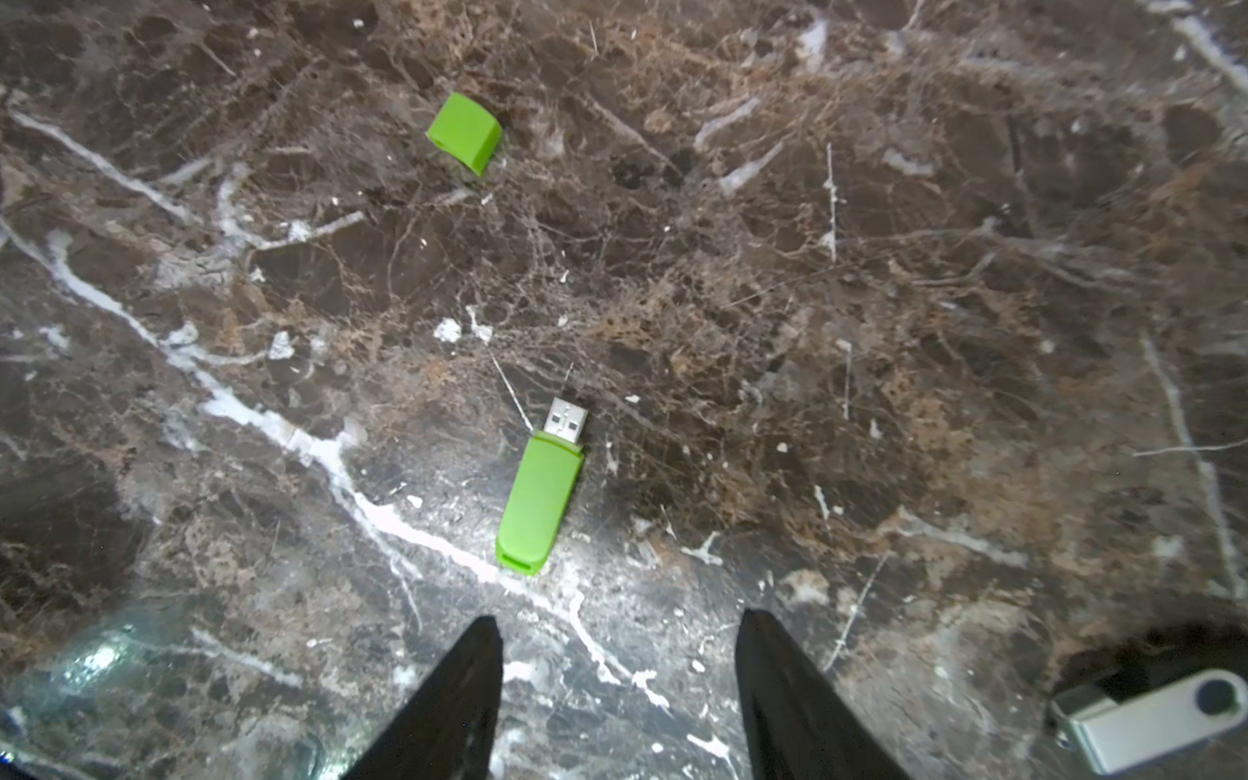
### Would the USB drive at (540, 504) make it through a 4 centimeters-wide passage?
Yes

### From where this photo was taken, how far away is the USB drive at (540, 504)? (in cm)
Roughly 14.3 centimeters

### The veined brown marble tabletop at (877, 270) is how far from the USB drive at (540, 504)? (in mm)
Roughly 129 millimeters

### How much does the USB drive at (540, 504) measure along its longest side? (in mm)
Roughly 55 millimeters

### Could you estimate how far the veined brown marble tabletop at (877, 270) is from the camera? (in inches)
Roughly 5.5 inches

